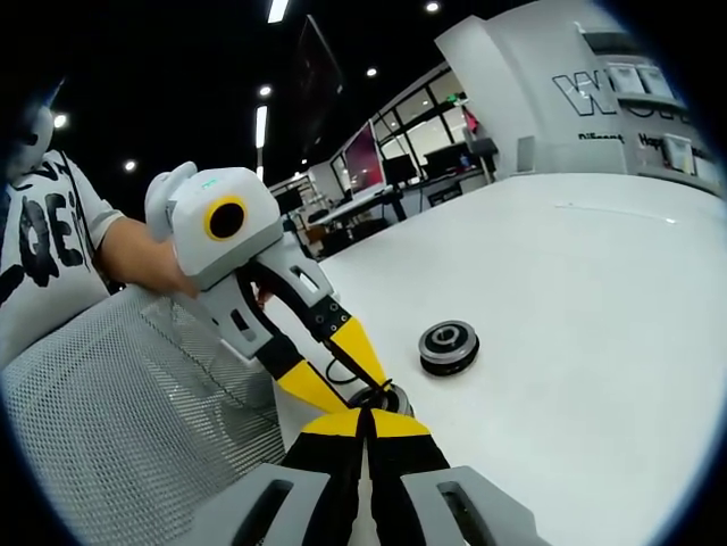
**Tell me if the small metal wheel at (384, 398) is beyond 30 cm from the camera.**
No

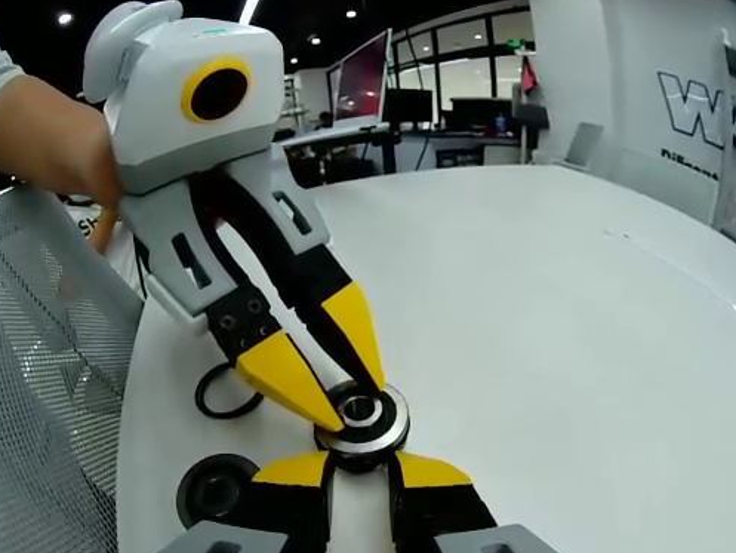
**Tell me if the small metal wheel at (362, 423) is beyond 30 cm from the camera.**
No

